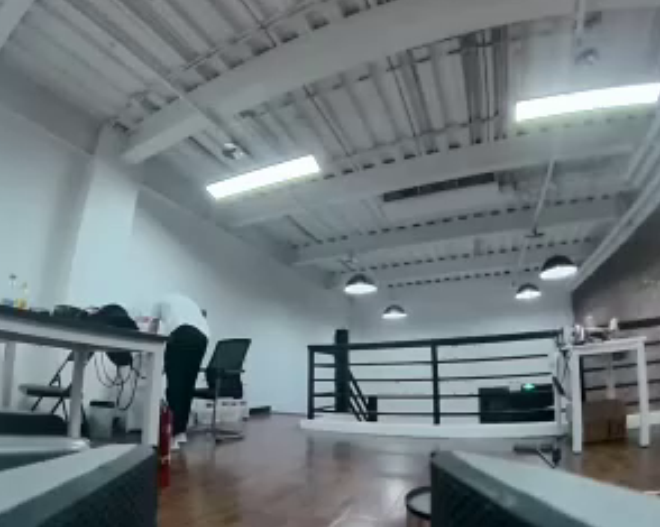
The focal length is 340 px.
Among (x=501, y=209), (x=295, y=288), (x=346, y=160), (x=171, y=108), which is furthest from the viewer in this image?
(x=295, y=288)

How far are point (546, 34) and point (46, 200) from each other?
169.63 inches

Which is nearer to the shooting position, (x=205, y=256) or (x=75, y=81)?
(x=75, y=81)

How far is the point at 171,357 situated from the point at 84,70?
2.549 metres

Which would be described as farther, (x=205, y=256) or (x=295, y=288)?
(x=295, y=288)

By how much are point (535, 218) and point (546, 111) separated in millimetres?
2683

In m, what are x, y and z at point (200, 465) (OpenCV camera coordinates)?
(-0.790, 1.270, 1.808)

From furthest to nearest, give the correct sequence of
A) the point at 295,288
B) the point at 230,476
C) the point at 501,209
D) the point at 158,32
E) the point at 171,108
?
1. the point at 295,288
2. the point at 501,209
3. the point at 171,108
4. the point at 158,32
5. the point at 230,476

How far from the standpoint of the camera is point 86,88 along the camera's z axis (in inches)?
94.24

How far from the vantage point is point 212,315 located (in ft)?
13.599

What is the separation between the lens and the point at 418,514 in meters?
0.640

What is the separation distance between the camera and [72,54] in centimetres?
205.2

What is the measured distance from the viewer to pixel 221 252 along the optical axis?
14.648 feet

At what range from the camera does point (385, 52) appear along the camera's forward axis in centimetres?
206.5

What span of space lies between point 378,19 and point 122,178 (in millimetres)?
2615

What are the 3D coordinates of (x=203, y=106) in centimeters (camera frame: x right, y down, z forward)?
(-100.2, -129.1, 249.2)

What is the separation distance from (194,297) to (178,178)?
1472 millimetres

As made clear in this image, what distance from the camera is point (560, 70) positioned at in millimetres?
2453

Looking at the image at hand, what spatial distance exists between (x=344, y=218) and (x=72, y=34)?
13.305ft

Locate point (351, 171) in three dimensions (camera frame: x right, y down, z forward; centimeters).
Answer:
(26.2, -109.5, 397.3)

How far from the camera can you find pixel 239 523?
41.15 inches

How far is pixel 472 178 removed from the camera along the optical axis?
3904 millimetres
